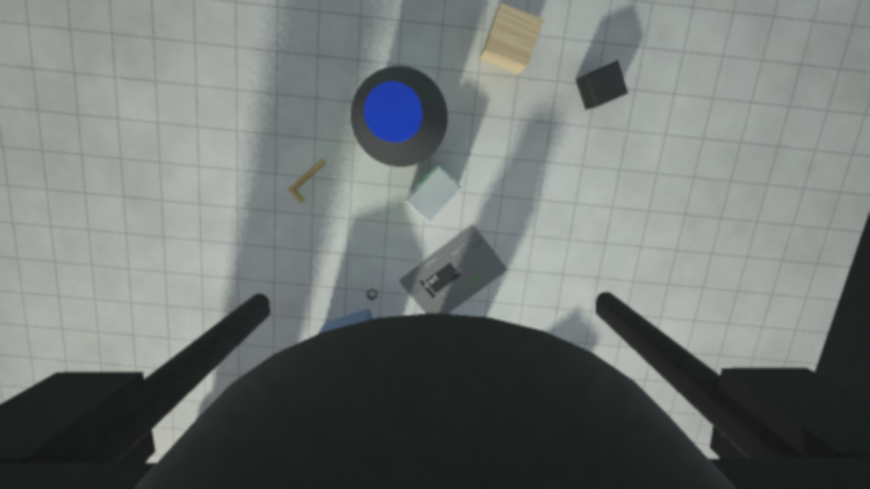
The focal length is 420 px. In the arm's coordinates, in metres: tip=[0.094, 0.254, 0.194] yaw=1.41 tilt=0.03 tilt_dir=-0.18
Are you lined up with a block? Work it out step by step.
Block: pixel (432, 193)
Spot straight below the gripper: (432, 214)
Gap right in the image ≈ 0.000 m
Gap up in the image ≈ 0.016 m
Image right, in the arm's axes = (cos(yaw), sin(yaw)) = (cos(1.41), sin(1.41)) = (0.160, 0.987)
Image up, in the arm's axes = (-sin(yaw), cos(yaw)) = (-0.987, 0.160)
Move = gap right * image right + gap up * image up = 0.000 * (0.160, 0.987) + 0.016 * (-0.987, 0.160) = (-0.016, 0.003) m
Goal = tip + move = (0.094, 0.254) + (-0.016, 0.003) = (0.078, 0.257) m
Distance to move = sqrt((-0.016)^2 + 0.003^2) = 0.016 m
Lined up (within 0.02 m)? 0.016 < 0.02, so yes
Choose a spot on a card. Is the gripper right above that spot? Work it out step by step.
Card: pixel (453, 273)
Spot straight below the gripper: (432, 214)
Gap right in the image ≈ 0.019 m
Gap up in the image ≈ -0.062 m
Image right, in the arm's axes = (cos(yaw), sin(yaw)) = (cos(1.41), sin(1.41)) = (0.160, 0.987)
Image up, in the arm's axes = (-sin(yaw), cos(yaw)) = (-0.987, 0.160)
Move = gap right * image right + gap up * image up = 0.019 * (0.160, 0.987) + (-0.062) * (-0.987, 0.160) = (0.064, 0.009) m
Goal = tip + move = (0.094, 0.254) + (0.064, 0.009) = (0.158, 0.263) m
Distance to move = sqrt(0.064^2 + 0.009^2) = 0.065 m
Lined up (within 0.02 m)? 0.065 >= 0.02, so no
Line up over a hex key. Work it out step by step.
Hex key: pixel (303, 179)
Spot straight below the gripper: (432, 214)
Gap right in the image ≈ -0.110 m
Gap up in the image ≈ 0.024 m
Image right, in the arm's axes = (cos(yaw), sin(yaw)) = (cos(1.41), sin(1.41)) = (0.160, 0.987)
Image up, in the arm's axes = (-sin(yaw), cos(yaw)) = (-0.987, 0.160)
Move = gap right * image right + gap up * image up = -0.110 * (0.160, 0.987) + 0.024 * (-0.987, 0.160) = (-0.041, -0.105) m
Goal = tip + move = (0.094, 0.254) + (-0.041, -0.105) = (0.053, 0.149) m
Distance to move = sqrt((-0.041)^2 + (-0.105)^2) = 0.113 m
Lined up to begin with (within 0.02 m)? 0.113 >= 0.02, so no
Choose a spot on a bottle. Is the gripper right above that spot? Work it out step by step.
Bottle: pixel (398, 116)
Spot straight below the gripper: (432, 214)
Gap right in the image ≈ -0.017 m
Gap up in the image ≈ 0.067 m
Image right, in the arm's axes = (cos(yaw), sin(yaw)) = (cos(1.41), sin(1.41)) = (0.160, 0.987)
Image up, in the arm's axes = (-sin(yaw), cos(yaw)) = (-0.987, 0.160)
Move = gap right * image right + gap up * image up = -0.017 * (0.160, 0.987) + 0.067 * (-0.987, 0.160) = (-0.069, -0.006) m
Goal = tip + move = (0.094, 0.254) + (-0.069, -0.006) = (0.025, 0.248) m
Distance to move = sqrt((-0.069)^2 + (-0.006)^2) = 0.069 m
Lined up (within 0.02 m)? 0.069 >= 0.02, so no
